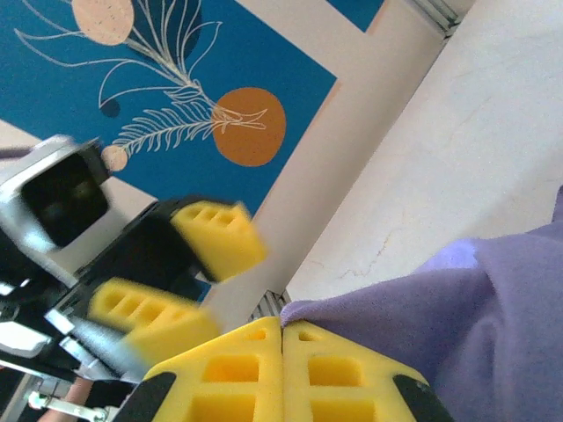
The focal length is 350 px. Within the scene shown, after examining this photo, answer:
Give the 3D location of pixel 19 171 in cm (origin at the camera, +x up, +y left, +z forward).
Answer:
(1.8, 12.3, 16.2)

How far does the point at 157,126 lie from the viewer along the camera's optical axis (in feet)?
2.195

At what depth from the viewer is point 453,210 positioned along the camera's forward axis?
18.14 inches

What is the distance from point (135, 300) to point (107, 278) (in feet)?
0.137

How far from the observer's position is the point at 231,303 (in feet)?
2.677

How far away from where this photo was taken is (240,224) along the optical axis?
196 mm

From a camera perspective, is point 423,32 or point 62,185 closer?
point 62,185

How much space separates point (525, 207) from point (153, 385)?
1.418ft

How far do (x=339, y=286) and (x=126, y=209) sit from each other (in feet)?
1.457

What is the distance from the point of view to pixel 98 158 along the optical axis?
19.0 centimetres

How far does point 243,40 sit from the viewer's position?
66.9cm

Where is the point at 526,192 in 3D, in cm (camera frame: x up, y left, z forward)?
(2.0, -27.6, 38.3)

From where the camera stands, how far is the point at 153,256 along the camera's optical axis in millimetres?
217

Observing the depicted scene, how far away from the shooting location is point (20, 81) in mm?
596

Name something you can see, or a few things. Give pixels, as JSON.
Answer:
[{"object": "t-shirt", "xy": [457, 325]}]

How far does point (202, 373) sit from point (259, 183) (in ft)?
2.266

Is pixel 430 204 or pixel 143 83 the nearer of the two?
pixel 430 204

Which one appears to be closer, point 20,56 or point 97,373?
point 97,373
